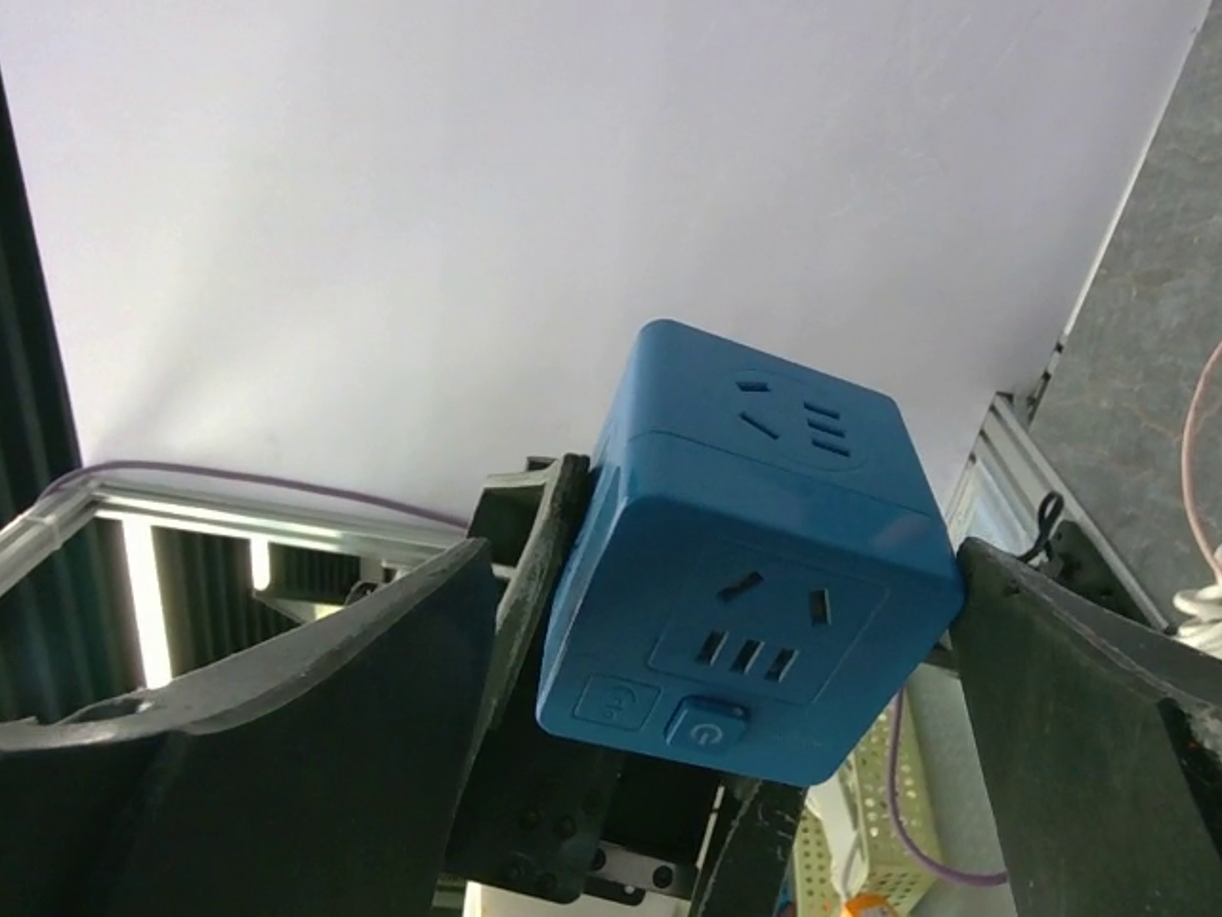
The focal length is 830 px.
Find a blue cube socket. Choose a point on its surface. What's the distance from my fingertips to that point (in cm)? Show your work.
Where the fingertips would meet: at (720, 554), depth ≈ 15.0 cm
Blue cube socket: at (758, 597), depth ≈ 13.1 cm
Ahead = object depth - fingertip depth = 13.1 - 15.0 = -1.9 cm
Right of the fingertips ≈ 0.6 cm
Down from the fingertips ≈ 0.5 cm
Distance = √(ahead² + right² + down²) = √((-1.9)² + 0.6² + 0.5²) = 2.1 cm
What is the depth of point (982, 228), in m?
0.762
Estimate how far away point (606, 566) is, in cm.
12.8
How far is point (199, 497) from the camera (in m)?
0.852
